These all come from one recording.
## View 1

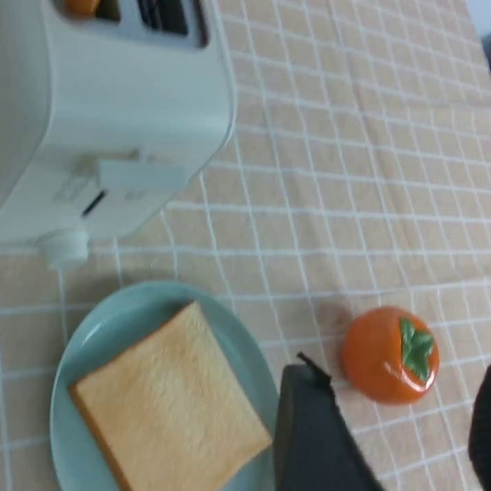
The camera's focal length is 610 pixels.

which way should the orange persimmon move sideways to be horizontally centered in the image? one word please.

left

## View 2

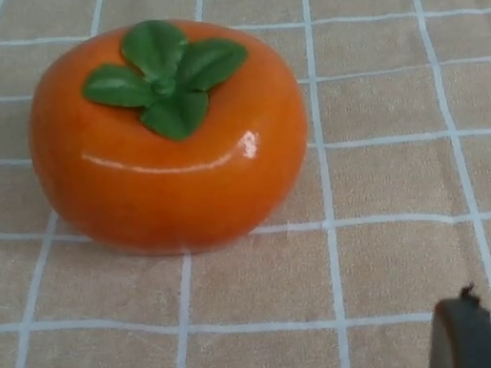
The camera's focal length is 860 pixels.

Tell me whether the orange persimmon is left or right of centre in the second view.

left

